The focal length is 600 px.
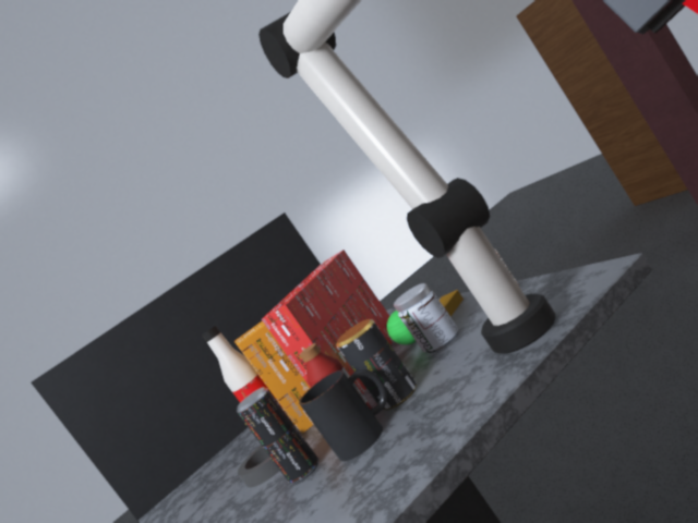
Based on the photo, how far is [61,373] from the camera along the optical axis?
133.8 cm

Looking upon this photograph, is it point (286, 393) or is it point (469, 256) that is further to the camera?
point (286, 393)

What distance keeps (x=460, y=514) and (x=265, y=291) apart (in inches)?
32.73

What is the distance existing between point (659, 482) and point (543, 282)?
1034mm

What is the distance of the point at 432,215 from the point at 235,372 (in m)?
0.50

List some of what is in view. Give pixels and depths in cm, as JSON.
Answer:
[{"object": "jar", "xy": [425, 318], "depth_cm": 96.4}, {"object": "can", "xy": [278, 435], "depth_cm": 83.0}, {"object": "mug", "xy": [345, 413], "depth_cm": 79.5}]

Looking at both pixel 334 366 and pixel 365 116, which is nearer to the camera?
pixel 365 116

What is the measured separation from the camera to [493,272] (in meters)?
0.79

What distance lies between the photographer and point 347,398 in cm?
80.0

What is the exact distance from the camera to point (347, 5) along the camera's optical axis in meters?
0.67

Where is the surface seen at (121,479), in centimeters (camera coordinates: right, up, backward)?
(-50.8, -48.9, -135.0)

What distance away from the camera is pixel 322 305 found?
104.8cm

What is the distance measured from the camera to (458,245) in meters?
0.78

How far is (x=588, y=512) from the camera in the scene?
1702mm

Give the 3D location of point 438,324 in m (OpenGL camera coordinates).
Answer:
(0.144, -0.100, -0.967)

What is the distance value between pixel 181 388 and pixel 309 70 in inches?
35.46

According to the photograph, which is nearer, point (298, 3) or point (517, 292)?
point (298, 3)

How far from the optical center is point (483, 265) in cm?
78.3
